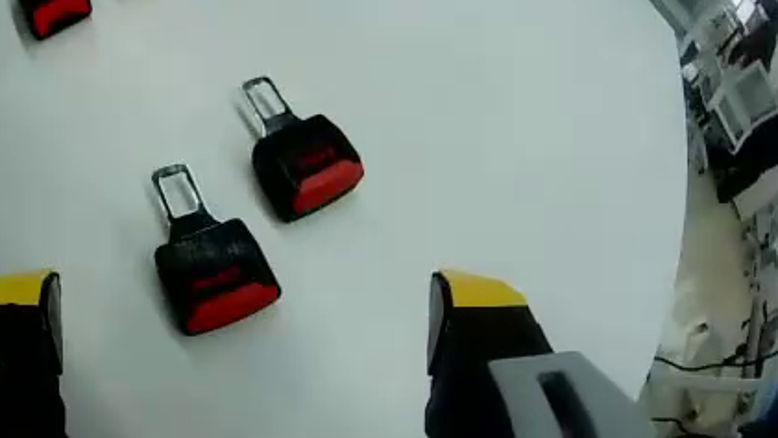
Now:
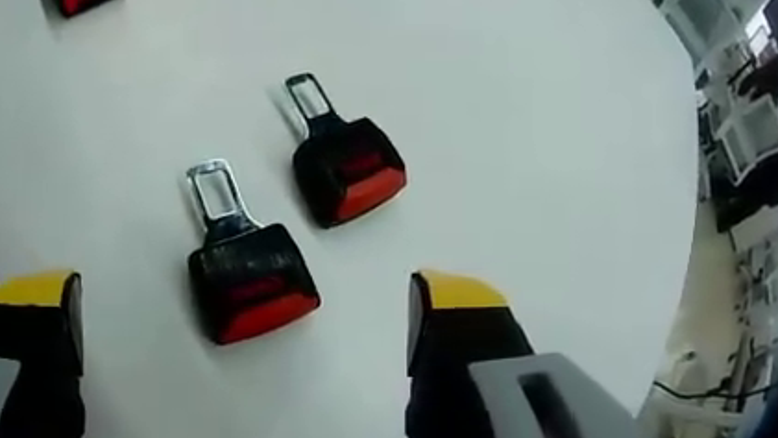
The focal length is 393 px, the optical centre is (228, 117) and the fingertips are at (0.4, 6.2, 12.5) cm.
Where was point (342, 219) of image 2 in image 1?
[302, 212]
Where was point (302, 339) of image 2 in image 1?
[270, 329]
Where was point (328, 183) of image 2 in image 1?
[283, 178]
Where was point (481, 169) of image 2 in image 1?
[445, 159]
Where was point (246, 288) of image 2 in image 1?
[206, 280]
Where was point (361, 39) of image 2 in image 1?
[321, 43]
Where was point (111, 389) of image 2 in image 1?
[93, 383]
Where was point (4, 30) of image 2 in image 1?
out of view
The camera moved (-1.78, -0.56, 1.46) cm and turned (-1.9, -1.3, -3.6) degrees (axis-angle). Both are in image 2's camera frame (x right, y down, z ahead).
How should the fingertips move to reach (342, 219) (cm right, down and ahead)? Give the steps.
In image 1: (302, 212)
Lens distortion: too large to triangulate
Estimated depth ≈ 19.6 cm
Right of the camera ≈ 6.0 cm
Down from the camera ≈ 5.4 cm
Offset = (right, down, depth) - fingertips = (6.0, 5.4, 19.6) - (0.4, 6.2, 12.5) = (5.6, -0.8, 7.1) cm
Between the fingers? no
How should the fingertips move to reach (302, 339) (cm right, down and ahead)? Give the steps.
In image 1: (270, 329)
Lens distortion: too large to triangulate
Estimated depth ≈ 17.0 cm
Right of the camera ≈ 3.6 cm
Down from the camera ≈ 11.0 cm
Offset = (right, down, depth) - fingertips = (3.6, 11.0, 17.0) - (0.4, 6.2, 12.5) = (3.2, 4.8, 4.5) cm
Between the fingers? no
